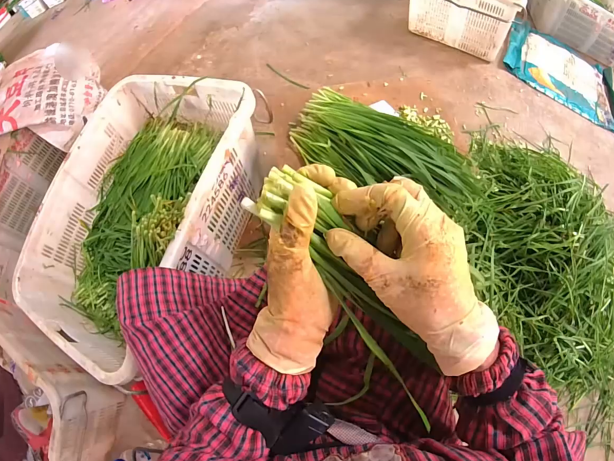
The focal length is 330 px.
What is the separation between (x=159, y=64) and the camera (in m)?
1.26

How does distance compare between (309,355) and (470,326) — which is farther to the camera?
(309,355)

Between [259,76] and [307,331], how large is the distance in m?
1.15

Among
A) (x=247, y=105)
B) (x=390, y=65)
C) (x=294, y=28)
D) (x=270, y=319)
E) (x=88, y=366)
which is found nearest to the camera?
(x=270, y=319)

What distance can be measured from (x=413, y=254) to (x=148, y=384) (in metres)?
0.38

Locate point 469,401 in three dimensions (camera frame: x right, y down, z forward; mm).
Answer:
(146, 156, 239)

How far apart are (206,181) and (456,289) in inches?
19.13

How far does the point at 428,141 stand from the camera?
0.60 meters

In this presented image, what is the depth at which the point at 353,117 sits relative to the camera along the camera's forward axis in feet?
2.02

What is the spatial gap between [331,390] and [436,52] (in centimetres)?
131.4

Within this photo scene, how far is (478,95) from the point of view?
1025 millimetres

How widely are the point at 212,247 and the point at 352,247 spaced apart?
51.4cm

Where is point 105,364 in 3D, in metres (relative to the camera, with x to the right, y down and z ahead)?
(-0.389, 0.254, 0.496)

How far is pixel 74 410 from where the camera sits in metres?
0.49

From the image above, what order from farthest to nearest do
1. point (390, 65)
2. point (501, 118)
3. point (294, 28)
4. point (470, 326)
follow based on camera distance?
point (294, 28) > point (390, 65) > point (501, 118) > point (470, 326)

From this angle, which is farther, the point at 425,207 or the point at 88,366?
the point at 88,366

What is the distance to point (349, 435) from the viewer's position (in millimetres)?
319

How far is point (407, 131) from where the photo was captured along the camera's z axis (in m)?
0.60

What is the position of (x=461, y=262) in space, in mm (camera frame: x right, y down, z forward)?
(112, 23, 216)

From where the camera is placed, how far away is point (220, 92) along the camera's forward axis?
68.4 cm

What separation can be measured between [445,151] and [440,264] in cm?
46.9

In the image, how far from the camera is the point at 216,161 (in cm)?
59.5
